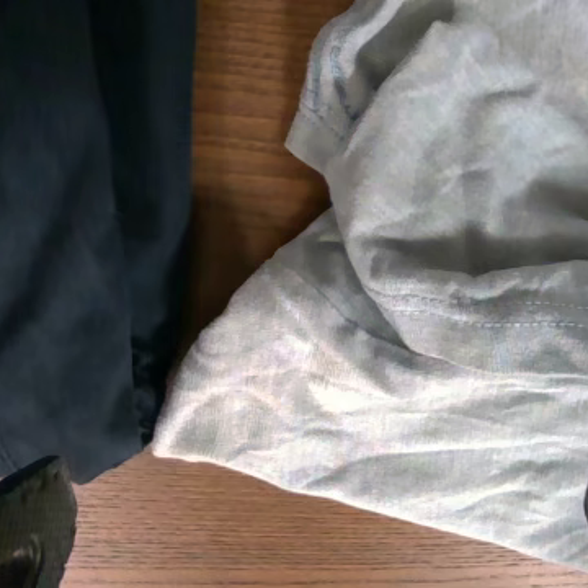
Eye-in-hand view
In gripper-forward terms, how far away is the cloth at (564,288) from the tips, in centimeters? 7.1 cm more.
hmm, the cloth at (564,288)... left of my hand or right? right
